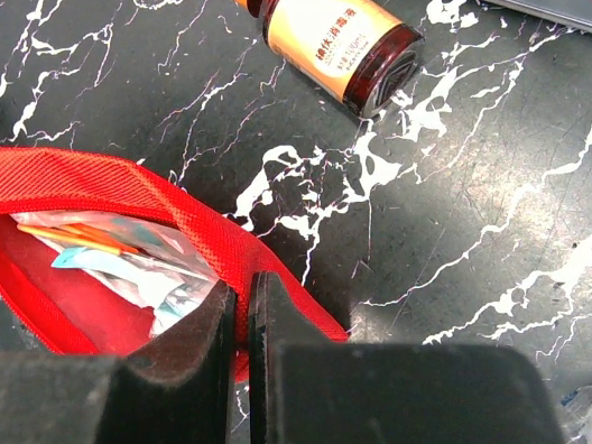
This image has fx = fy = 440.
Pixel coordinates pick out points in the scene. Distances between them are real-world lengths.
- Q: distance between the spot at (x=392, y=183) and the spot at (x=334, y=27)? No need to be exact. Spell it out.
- Eighty-one millimetres.
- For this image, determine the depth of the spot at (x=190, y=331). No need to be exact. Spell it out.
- Eighty-nine millimetres.
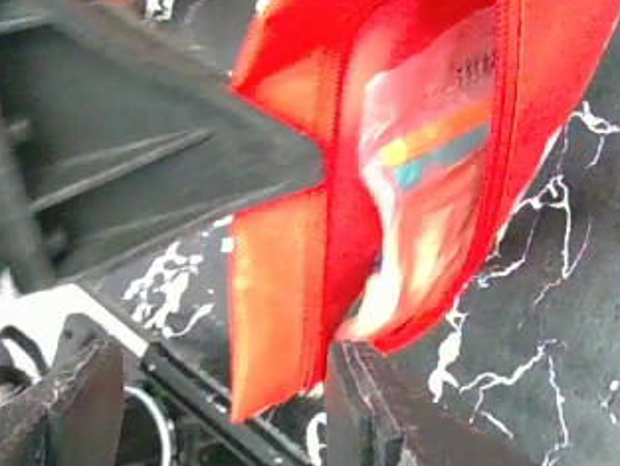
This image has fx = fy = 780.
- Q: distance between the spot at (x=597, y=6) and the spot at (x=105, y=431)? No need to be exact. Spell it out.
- One hundred forty-eight millimetres.
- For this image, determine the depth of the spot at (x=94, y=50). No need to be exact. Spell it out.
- One hundred sixty-nine millimetres.
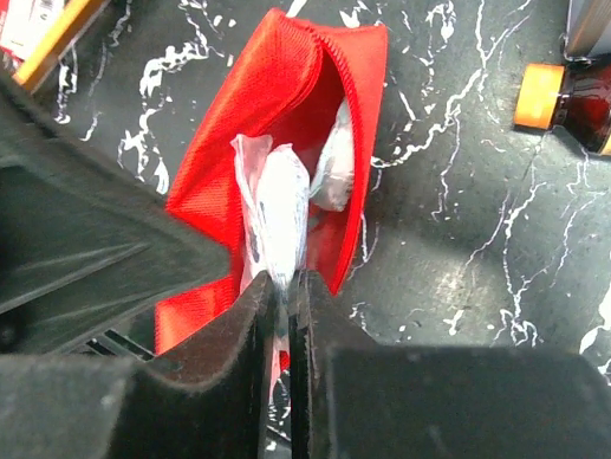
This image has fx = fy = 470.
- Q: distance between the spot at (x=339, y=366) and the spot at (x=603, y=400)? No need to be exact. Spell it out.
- Nineteen millimetres.
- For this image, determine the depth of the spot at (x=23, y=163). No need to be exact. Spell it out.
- One hundred six millimetres.
